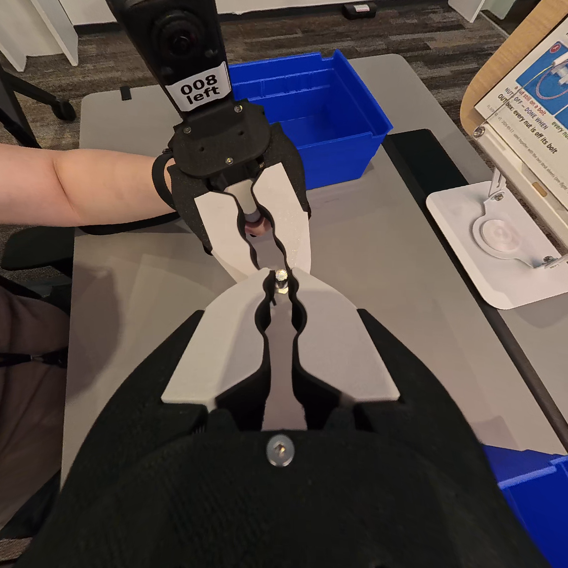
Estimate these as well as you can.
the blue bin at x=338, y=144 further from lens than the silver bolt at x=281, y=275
yes
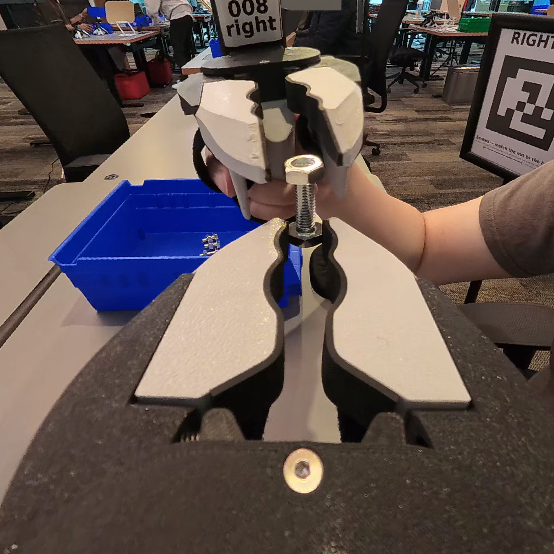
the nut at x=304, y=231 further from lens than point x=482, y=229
no
